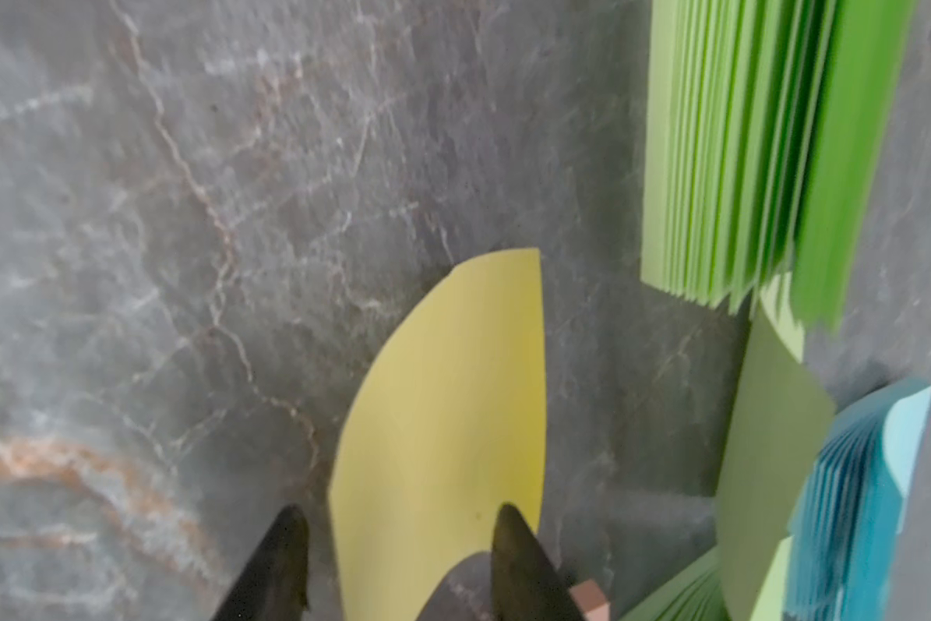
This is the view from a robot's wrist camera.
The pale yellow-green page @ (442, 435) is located 3 cm from the end effector's fingertips.
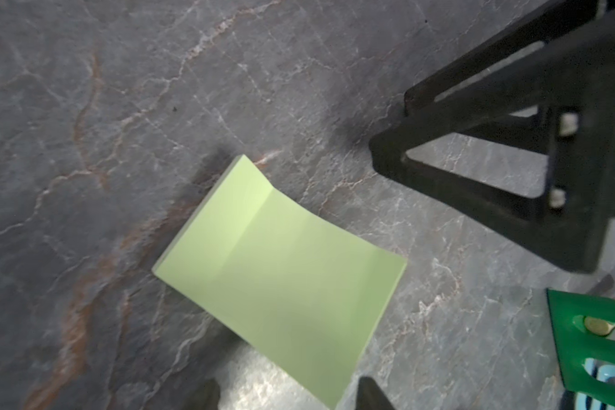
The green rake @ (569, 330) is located 24 cm from the end effector's fingertips.
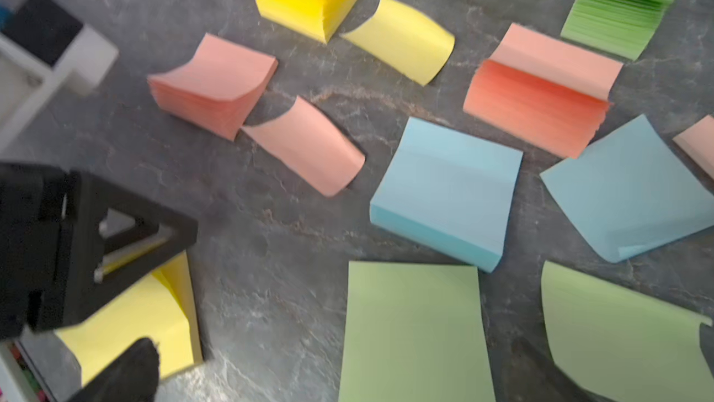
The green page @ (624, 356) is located 19 cm from the end effector's fingertips.
